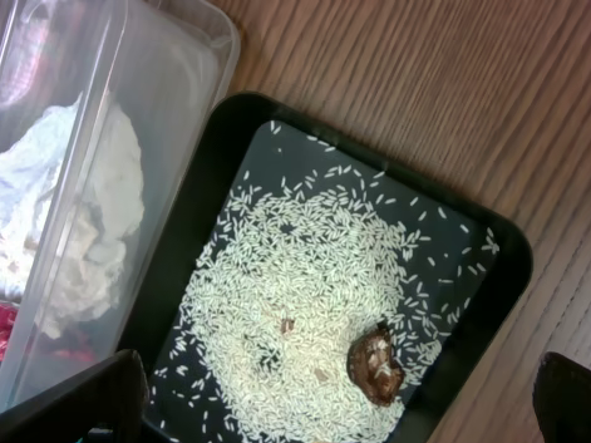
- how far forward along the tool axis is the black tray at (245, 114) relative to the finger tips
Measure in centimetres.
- Something like 17.3 centimetres.
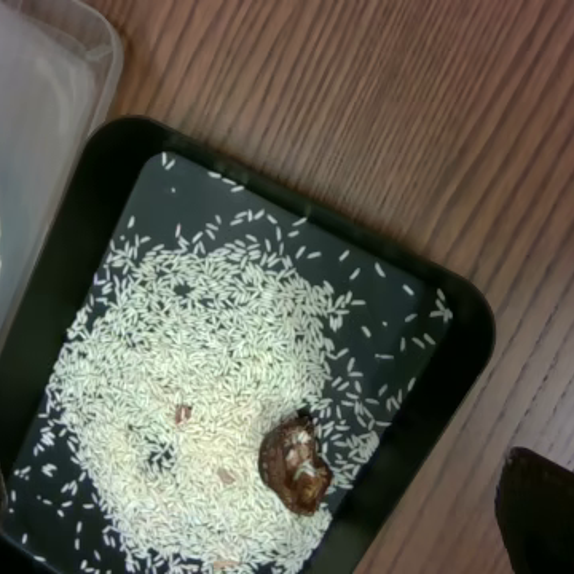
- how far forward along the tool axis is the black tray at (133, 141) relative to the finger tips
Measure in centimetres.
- Something like 17.3 centimetres.
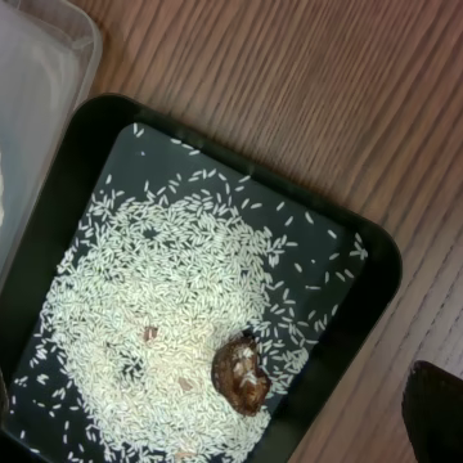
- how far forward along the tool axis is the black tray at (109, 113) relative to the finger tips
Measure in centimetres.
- Something like 17.3 centimetres.
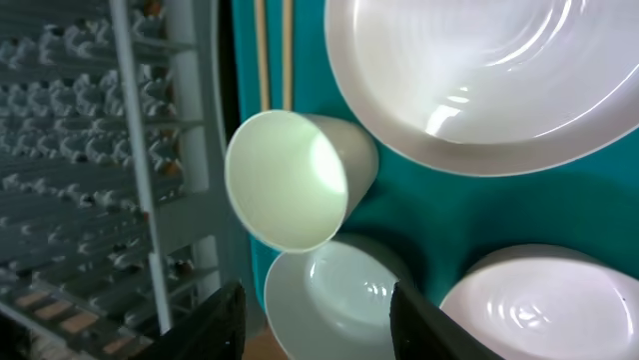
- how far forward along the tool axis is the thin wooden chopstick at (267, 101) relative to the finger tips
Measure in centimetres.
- Something like 19.2 centimetres.
